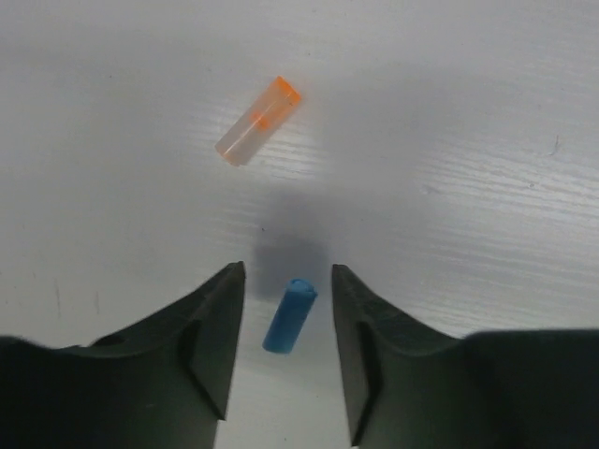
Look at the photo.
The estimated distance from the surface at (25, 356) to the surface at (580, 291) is 19 centimetres.
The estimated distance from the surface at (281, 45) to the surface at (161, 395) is 13 centimetres.
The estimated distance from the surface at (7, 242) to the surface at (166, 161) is 9 centimetres.
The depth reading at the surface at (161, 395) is 6 centimetres.
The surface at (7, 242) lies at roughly 18 centimetres from the camera.
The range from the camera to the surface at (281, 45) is 14 centimetres.
